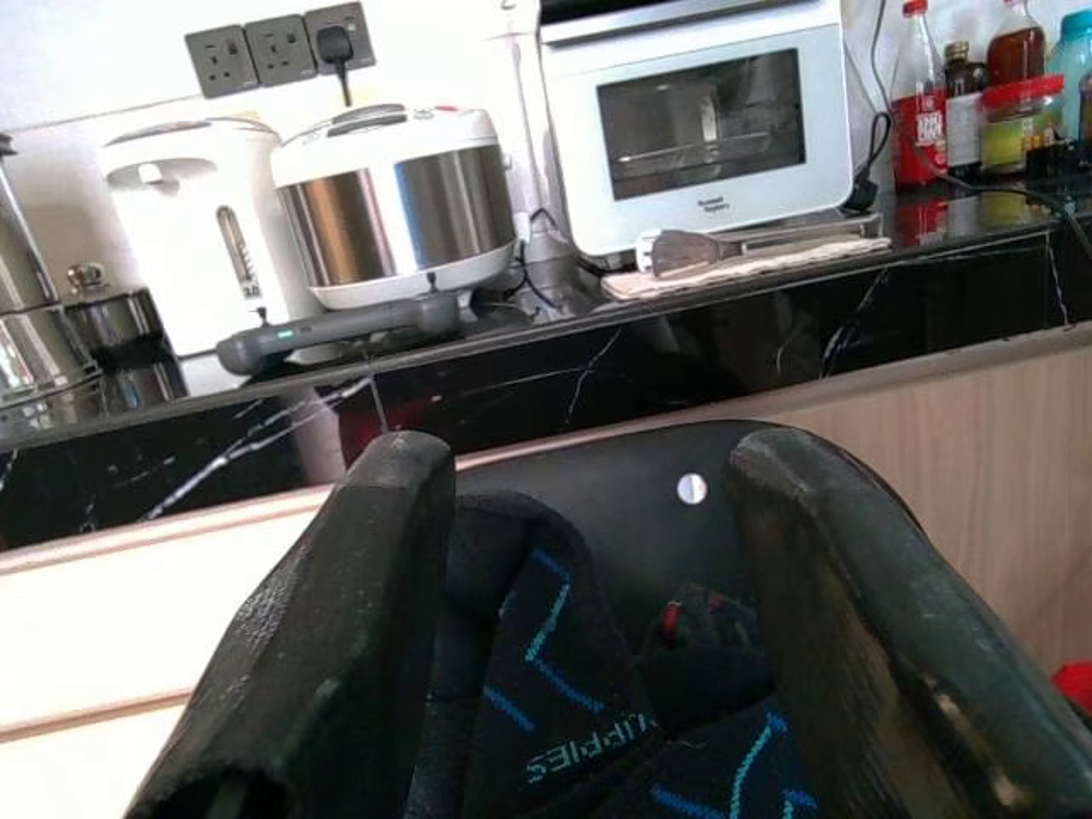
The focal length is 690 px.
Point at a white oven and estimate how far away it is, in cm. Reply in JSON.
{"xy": [700, 120], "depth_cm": 69.3}
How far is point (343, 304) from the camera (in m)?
0.671
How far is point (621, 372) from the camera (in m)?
0.529
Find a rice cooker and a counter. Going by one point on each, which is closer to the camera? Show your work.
Rice cooker: at (396, 203), depth ≈ 63.6 cm
Counter: at (563, 365), depth ≈ 52.6 cm
Depths: 52.6 < 63.6
Closer to the camera: counter
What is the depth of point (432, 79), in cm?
95.2
